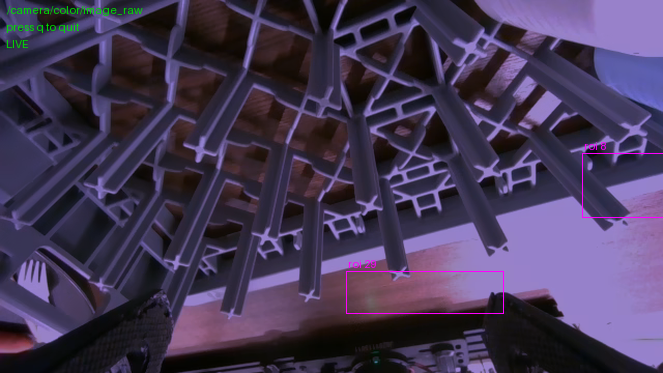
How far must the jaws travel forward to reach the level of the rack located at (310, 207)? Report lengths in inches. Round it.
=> 6 inches
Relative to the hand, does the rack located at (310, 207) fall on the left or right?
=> Left
